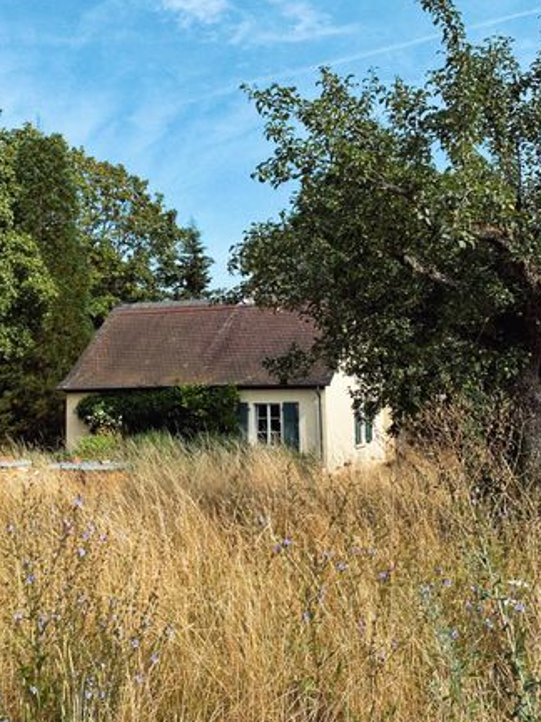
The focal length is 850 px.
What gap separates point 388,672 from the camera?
3235 millimetres

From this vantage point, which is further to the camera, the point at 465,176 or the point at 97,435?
the point at 97,435

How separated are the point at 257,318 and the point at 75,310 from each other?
638cm

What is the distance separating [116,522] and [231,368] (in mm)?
19128

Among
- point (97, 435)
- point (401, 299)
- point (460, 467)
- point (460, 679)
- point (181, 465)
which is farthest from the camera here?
point (97, 435)

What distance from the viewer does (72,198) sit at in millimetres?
27683

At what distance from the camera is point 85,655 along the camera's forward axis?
3.19m

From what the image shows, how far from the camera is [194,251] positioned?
45173mm

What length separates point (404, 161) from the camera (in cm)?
684

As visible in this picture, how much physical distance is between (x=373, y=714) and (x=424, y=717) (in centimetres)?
18

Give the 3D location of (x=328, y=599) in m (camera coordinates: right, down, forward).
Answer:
(0.26, 1.07, 3.93)

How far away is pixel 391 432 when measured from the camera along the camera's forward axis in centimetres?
820

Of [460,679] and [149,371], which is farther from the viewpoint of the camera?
[149,371]

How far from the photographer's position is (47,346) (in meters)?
27.3

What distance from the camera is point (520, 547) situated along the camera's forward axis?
5144 mm

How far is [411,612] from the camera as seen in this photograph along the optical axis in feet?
12.0

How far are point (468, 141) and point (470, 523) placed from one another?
118 inches

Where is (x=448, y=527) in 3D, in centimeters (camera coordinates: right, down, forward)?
(105, 97, 510)

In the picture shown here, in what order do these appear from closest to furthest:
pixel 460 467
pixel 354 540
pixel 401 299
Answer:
pixel 354 540 → pixel 460 467 → pixel 401 299

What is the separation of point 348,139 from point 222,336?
1936 centimetres

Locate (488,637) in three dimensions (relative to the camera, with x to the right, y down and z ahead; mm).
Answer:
(902, 1141, 3616)

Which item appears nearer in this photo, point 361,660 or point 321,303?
point 361,660

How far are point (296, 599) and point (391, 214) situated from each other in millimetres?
3723
